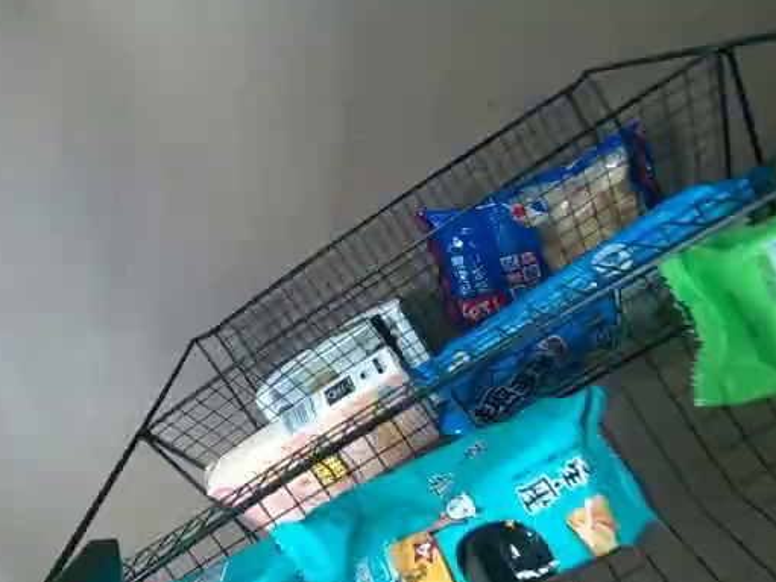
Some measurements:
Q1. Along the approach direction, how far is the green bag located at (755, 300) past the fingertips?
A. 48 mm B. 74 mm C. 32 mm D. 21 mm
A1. D. 21 mm

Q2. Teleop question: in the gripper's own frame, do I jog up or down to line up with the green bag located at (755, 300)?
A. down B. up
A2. B. up

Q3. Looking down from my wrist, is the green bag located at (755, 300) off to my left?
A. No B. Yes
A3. A. No

